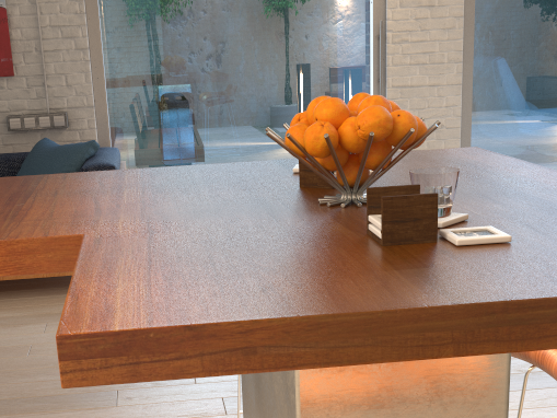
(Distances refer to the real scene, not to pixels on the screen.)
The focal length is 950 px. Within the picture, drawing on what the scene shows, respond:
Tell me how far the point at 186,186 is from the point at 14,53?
14.6ft

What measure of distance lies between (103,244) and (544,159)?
5.97 m

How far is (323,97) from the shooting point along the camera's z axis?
80.2 inches

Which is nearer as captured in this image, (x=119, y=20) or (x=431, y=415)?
(x=431, y=415)

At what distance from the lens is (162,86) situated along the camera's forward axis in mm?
6766

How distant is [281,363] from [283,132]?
5.76 metres

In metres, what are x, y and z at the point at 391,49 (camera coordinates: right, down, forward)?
(0.76, -1.06, 6.86)

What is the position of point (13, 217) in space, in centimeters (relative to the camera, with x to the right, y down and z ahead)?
(-58, 2, 208)

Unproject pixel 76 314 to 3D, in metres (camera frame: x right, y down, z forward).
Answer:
(-0.27, 0.14, 1.27)

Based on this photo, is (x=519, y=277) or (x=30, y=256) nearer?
(x=519, y=277)

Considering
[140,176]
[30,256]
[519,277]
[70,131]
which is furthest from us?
[70,131]

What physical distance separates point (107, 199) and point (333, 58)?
4811 millimetres

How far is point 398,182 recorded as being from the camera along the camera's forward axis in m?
2.33

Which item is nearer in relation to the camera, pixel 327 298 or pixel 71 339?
pixel 71 339

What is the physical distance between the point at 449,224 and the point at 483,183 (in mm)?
523

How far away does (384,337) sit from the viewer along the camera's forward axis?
124 cm

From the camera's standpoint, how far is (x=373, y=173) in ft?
6.57

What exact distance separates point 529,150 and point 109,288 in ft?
20.3

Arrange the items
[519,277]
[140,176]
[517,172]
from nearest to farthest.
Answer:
[519,277] → [517,172] → [140,176]

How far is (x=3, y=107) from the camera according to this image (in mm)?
6537

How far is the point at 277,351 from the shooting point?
122 centimetres

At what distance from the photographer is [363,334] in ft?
4.05

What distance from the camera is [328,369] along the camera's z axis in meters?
1.59
